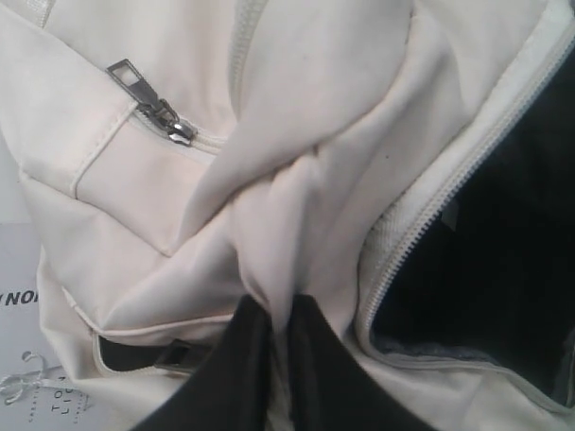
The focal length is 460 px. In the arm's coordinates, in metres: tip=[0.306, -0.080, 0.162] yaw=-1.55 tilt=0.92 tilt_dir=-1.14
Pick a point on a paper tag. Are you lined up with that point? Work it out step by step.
Paper tag: pixel (8, 313)
Spot straight below the gripper: (121, 291)
Error right in the image ≈ -0.006 m
Error up in the image ≈ -0.020 m
Image right, in the arm's axes = (cos(yaw), sin(yaw)) = (cos(-1.55), sin(-1.55)) = (0.021, -1.000)
Image up, in the arm's axes = (-sin(yaw), cos(yaw)) = (1.000, 0.021)
Move = error right · image right + error up · image up = -0.006 · (0.021, -1.000) + (-0.020) · (1.000, 0.021) = (-0.020, 0.006) m
New position = tip + move = (0.306, -0.080) + (-0.020, 0.006) = (0.286, -0.074) m
Distance to move = √((-0.020)² + 0.006²) = 0.021 m
Lined up (within 0.02 m)? 0.021 ≥ 0.02, so no
